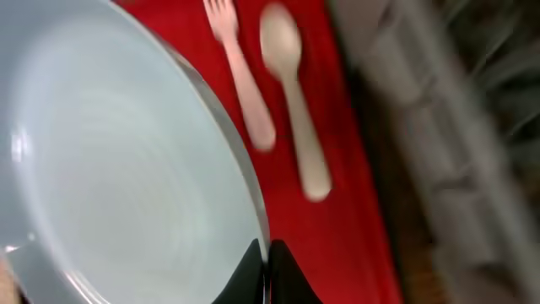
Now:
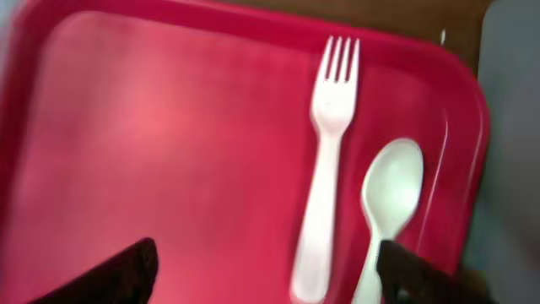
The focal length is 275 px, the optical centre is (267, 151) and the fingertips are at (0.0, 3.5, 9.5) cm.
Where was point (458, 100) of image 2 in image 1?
out of view
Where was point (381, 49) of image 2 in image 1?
out of view
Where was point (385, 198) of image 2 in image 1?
[275, 44]
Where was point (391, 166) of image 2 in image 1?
[270, 22]
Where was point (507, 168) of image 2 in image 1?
out of view
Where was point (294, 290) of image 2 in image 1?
[253, 141]
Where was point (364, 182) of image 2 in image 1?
[260, 42]
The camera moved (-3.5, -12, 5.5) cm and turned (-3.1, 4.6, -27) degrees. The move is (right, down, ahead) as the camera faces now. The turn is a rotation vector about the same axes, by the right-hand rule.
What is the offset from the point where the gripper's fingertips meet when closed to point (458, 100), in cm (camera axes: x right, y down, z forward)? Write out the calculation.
In image 1: out of view, so can't triangulate
Estimated depth ≈ 16.0 cm
Right of the camera ≈ 11.3 cm
Down from the camera ≈ -3.0 cm
Offset = (right, down, depth) - fingertips = (11.3, -3.0, 16.0) - (0.0, 3.5, 9.5) = (11.3, -6.5, 6.5) cm
Between the fingers? no
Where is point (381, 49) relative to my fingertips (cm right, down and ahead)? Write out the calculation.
In image 1: out of view, so can't triangulate
Estimated depth ≈ 16.5 cm
Right of the camera = (x - centre x) · depth / focal length = (381 - 267) · 16.5 / 275 = 6.8 cm
Down from the camera = (y - centre y) · depth / focal length = (49 - 151) · 16.5 / 275 = -6.1 cm
Offset = (right, down, depth) - fingertips = (6.8, -6.1, 16.5) - (0.0, 3.5, 9.5) = (6.8, -9.6, 7.0) cm
Between the fingers? no
